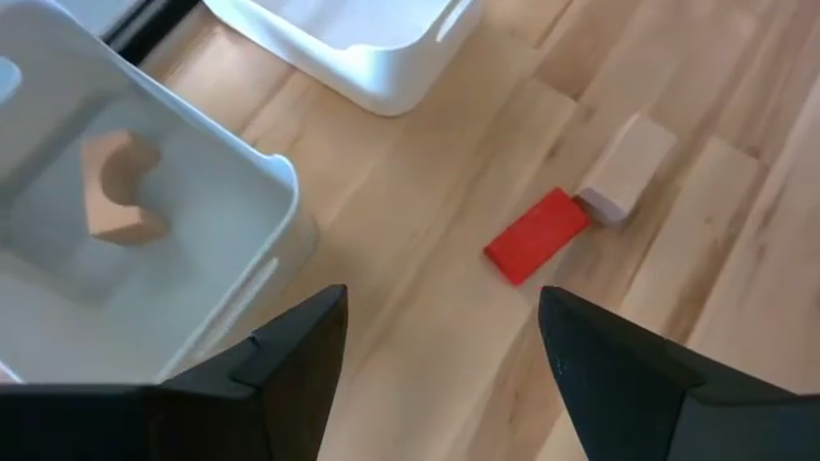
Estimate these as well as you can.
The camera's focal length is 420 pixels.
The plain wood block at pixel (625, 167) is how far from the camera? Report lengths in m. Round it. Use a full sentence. Along the camera's viewing axis, the plain wood block at pixel (625, 167) is 0.25 meters out.
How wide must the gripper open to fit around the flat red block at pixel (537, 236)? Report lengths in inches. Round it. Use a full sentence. Side to side, the width of the flat red block at pixel (537, 236) is about 1 inch.
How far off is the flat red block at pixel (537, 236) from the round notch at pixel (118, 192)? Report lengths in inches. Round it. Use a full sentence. The direct distance between the round notch at pixel (118, 192) and the flat red block at pixel (537, 236) works out to 10 inches.
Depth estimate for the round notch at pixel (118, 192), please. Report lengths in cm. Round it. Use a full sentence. Seen from the camera, the round notch at pixel (118, 192) lies at a depth of 25 centimeters.
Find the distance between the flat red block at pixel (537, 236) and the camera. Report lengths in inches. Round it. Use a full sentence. The z-distance from the camera to the flat red block at pixel (537, 236) is 10 inches.
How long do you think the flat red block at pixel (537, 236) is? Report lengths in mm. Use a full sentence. Measured end to end, the flat red block at pixel (537, 236) is approximately 67 millimeters.
